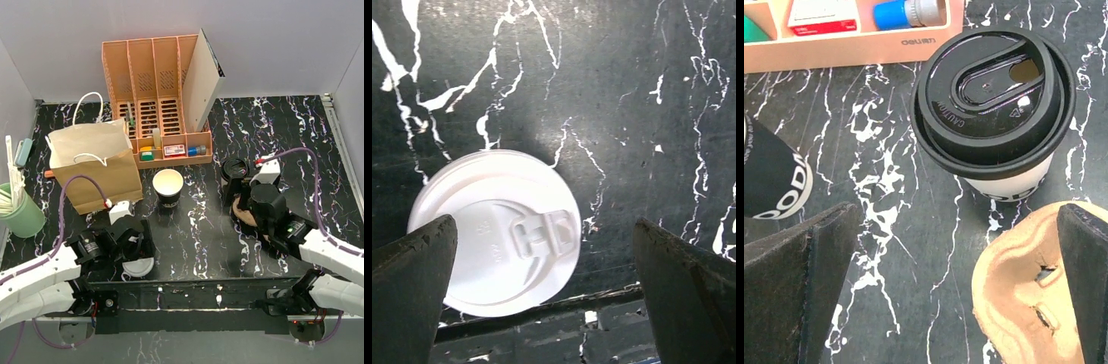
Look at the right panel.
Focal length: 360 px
How far must the end effector move forward until its tips are level with the glossy black round lid at column 987, row 90, in m? 0.063 m
Along the gripper's axis, how far is the takeout coffee at column 995, row 127 ahead of the jaws, in m? 0.043 m
Which way is the takeout coffee at column 995, row 127, left or right of the gripper jaws? right
